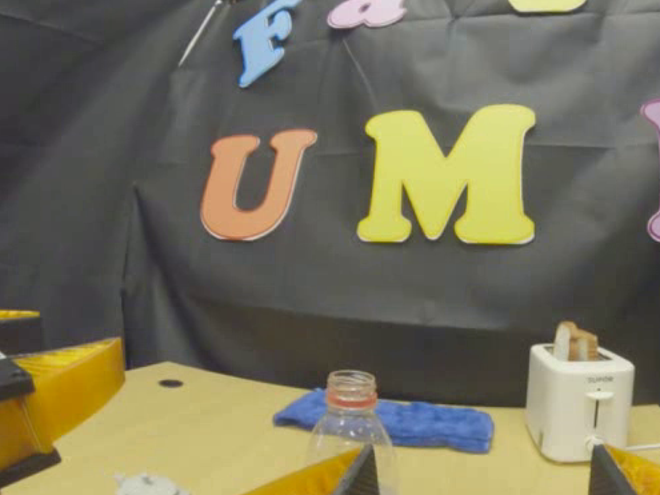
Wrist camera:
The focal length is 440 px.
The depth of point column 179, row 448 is 0.547 metres.
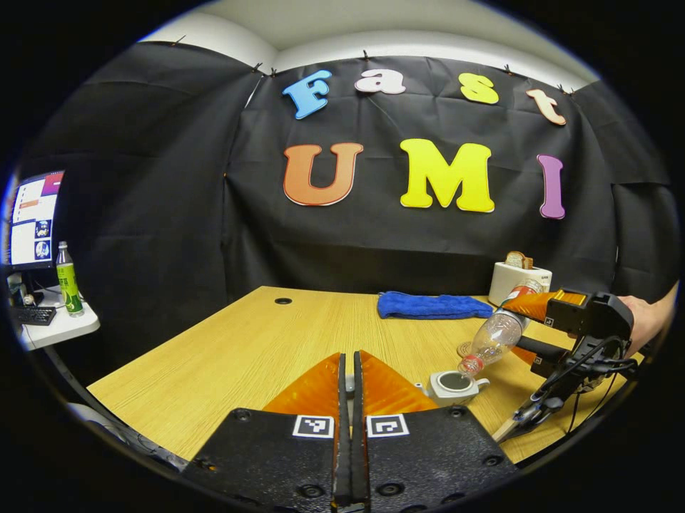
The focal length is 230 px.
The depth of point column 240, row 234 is 0.843 metres.
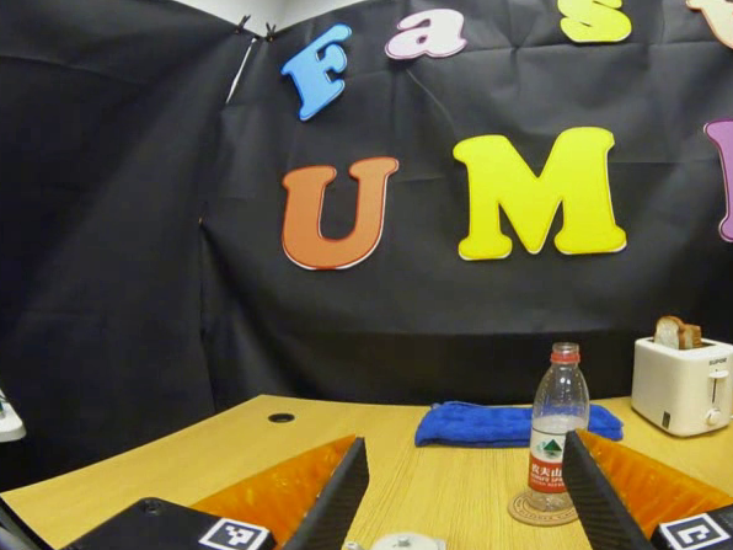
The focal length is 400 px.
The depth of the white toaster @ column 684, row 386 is 0.396 metres.
